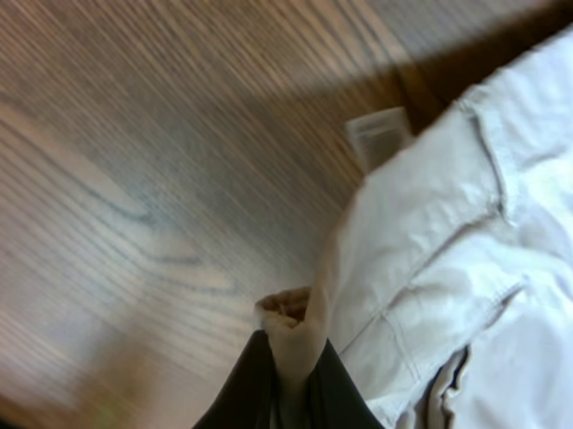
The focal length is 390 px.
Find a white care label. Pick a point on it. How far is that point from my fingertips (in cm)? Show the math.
Where the fingertips would meet: at (290, 352), depth ≈ 9.5 cm
White care label: at (379, 130), depth ≈ 20.8 cm
Ahead = object depth - fingertip depth = 20.8 - 9.5 = 11.3 cm
Right of the fingertips ≈ 4.7 cm
Down from the fingertips ≈ -7.9 cm
Total distance = √(ahead² + right² + down²) = √(11.3² + 4.7² + (-7.9)²) = 14.6 cm
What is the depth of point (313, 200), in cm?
22.2
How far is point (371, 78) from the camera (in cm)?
19.9
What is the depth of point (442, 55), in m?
0.195
